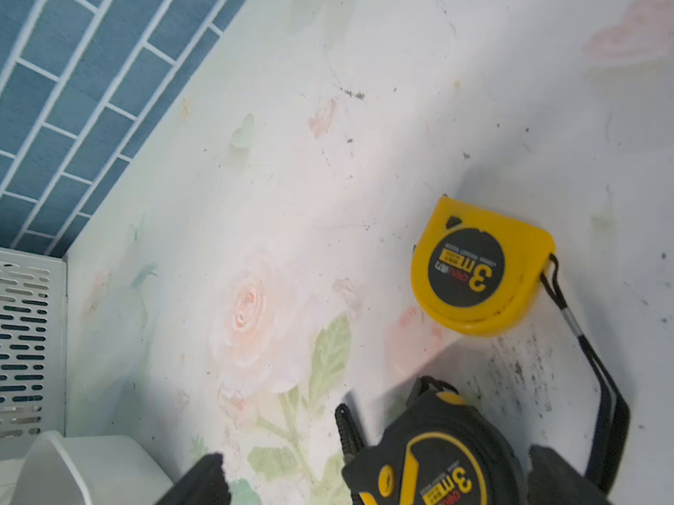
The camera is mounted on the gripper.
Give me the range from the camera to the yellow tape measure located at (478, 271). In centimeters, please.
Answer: Close to 15.7 centimeters.
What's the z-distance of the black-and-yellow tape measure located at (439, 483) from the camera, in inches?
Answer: Looks like 5.5 inches.
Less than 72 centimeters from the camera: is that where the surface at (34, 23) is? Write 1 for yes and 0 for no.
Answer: 1
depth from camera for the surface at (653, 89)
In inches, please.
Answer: About 5.9 inches from the camera.
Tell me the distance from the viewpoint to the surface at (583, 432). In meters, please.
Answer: It's 0.141 meters away.
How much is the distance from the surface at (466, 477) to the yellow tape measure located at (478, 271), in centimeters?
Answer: I'd say 7.7 centimeters.
